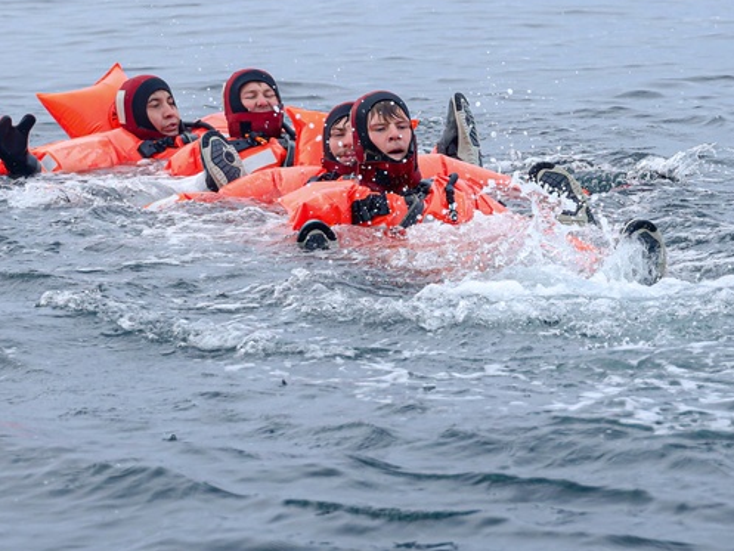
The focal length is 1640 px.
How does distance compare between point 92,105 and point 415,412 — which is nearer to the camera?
point 415,412

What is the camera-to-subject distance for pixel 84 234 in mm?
13557

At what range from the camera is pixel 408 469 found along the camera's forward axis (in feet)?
27.9

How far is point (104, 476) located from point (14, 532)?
2.18 feet

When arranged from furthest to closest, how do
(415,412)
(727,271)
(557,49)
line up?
(557,49) > (727,271) > (415,412)

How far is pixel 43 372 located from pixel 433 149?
254 inches

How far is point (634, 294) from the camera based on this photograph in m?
10.7

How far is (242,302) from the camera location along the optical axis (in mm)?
11342

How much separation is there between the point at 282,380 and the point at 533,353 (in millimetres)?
1535

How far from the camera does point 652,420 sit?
8874mm

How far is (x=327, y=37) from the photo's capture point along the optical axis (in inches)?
996

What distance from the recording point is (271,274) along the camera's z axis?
1199cm

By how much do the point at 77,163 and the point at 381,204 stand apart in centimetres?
489

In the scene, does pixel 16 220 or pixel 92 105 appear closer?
pixel 16 220

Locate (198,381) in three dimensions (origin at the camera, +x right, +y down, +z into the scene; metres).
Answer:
(-1.01, 0.64, 9.89)

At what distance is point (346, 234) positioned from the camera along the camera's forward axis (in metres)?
12.2

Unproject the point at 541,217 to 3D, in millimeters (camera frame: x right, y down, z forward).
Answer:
(1310, -434, 12352)

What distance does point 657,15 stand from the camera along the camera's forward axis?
25963mm

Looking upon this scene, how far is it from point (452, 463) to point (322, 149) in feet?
16.6

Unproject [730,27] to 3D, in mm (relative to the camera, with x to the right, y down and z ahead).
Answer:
(5441, -3716, 24534)

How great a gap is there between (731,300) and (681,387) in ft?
4.99

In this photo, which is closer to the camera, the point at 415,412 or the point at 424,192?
the point at 415,412

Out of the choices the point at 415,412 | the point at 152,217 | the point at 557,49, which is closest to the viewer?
the point at 415,412
